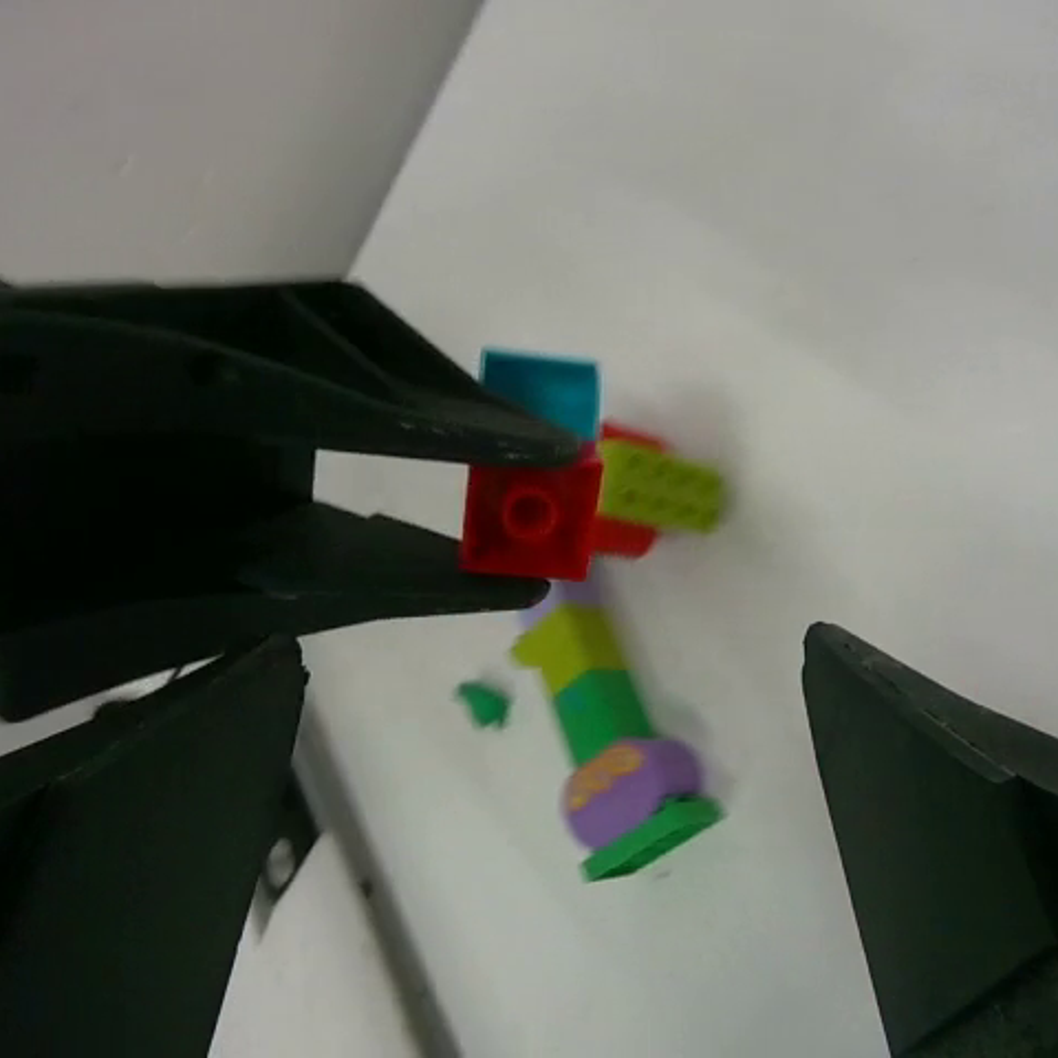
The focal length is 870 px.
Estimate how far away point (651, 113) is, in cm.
49.7
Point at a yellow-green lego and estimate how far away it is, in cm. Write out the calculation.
Position in the image: (657, 490)
Edge pixels: (651, 526), (665, 455)
Size in pixels = sqrt((665 - 651)^2 + (526 - 455)^2) = 72 px
Actual size: about 3.2 cm
Distance = focal length * actual size / size in pixels = 870 * 3.2 / 72 = 38.7 cm
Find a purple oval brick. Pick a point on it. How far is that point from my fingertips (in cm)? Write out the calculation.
Where the fingertips would meet: at (551, 648), depth: about 14.9 cm
Purple oval brick: at (624, 783), depth: about 39.2 cm
Ahead = object depth - fingertip depth = 39.2 - 14.9 = 24.3 cm
Right of the fingertips: about 2.5 cm
Down from the fingertips: about 9.2 cm
Total distance = sqrt(ahead^2 + right^2 + down^2) = sqrt(24.3^2 + 2.5^2 + 9.2^2) = 26.1 cm
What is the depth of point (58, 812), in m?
0.08
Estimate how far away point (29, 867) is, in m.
0.08
